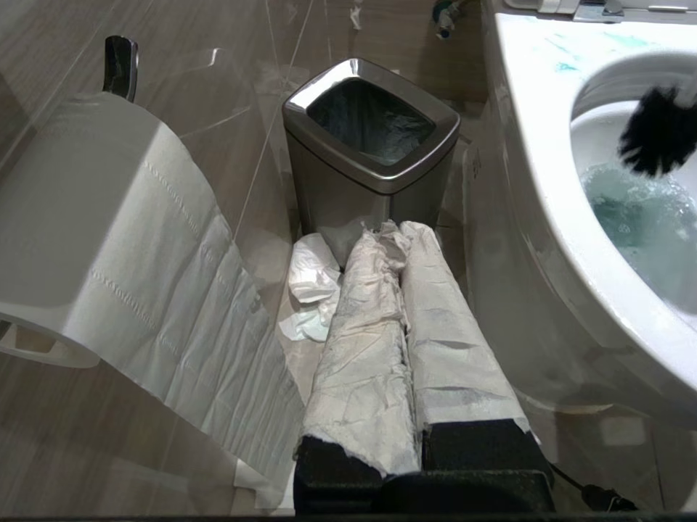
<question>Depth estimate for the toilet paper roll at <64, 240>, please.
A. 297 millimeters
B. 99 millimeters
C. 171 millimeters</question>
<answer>C. 171 millimeters</answer>
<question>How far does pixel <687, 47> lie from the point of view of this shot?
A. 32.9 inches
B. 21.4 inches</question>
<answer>B. 21.4 inches</answer>
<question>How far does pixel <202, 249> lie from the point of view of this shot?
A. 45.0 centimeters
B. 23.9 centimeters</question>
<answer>B. 23.9 centimeters</answer>
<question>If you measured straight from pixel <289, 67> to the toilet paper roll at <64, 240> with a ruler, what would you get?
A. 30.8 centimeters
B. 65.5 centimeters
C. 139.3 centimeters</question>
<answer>B. 65.5 centimeters</answer>
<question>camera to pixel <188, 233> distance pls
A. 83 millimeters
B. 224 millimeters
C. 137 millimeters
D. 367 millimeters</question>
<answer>B. 224 millimeters</answer>
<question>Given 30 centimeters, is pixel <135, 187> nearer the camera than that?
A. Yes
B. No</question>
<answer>A. Yes</answer>
